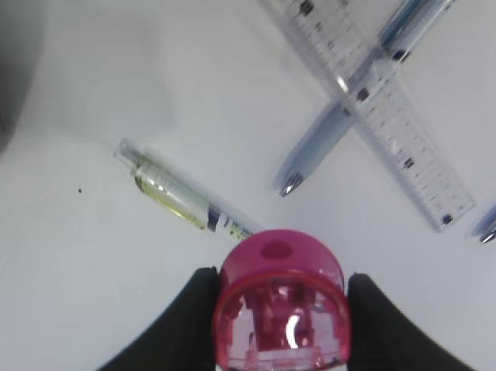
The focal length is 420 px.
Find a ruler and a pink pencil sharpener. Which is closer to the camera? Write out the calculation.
Ruler: pixel (330, 33), depth ≈ 21.0 cm
Pink pencil sharpener: pixel (283, 319), depth ≈ 10.7 cm
Depths: 10.7 < 21.0
Closer to the camera: pink pencil sharpener
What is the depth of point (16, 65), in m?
0.19
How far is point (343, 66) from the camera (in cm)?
21.6
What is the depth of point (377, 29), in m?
0.21
